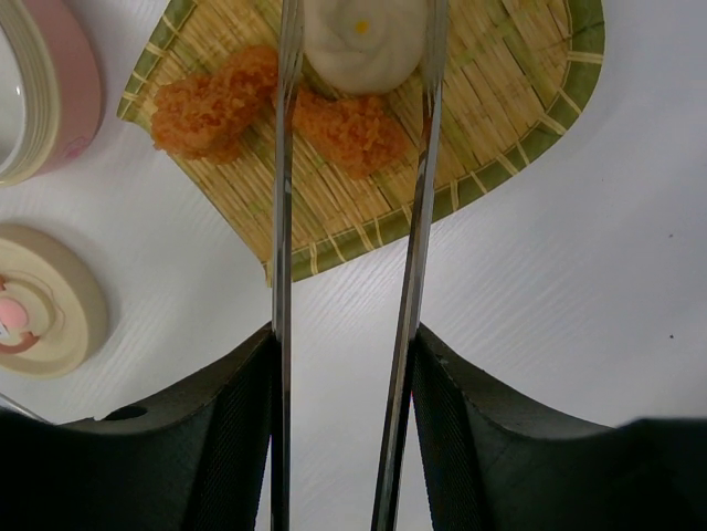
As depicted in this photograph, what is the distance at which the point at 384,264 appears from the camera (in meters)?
0.272

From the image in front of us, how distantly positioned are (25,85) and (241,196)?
108mm

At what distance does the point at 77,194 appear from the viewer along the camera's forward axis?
0.276 metres

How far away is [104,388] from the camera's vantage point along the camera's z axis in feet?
1.131

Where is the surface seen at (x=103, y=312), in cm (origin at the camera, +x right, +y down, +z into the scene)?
(-17.9, 3.1, 30.7)

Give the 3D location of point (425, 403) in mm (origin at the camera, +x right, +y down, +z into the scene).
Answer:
(19, 35, 114)

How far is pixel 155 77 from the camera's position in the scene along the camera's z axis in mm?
214

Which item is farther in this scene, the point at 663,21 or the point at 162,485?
the point at 663,21

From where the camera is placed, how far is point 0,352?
29.5cm

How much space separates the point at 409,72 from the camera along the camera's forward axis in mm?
210

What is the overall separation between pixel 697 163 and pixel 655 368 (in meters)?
0.133

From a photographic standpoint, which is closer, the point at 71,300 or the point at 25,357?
the point at 71,300

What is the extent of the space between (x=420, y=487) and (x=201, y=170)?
290 millimetres

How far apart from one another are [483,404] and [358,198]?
0.170 meters

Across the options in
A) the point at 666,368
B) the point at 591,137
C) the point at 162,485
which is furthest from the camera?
the point at 666,368

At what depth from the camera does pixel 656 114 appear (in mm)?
220

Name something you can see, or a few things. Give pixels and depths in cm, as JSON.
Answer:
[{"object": "yellow tray", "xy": [519, 122], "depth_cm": 20.7}]

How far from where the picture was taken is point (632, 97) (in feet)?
0.715
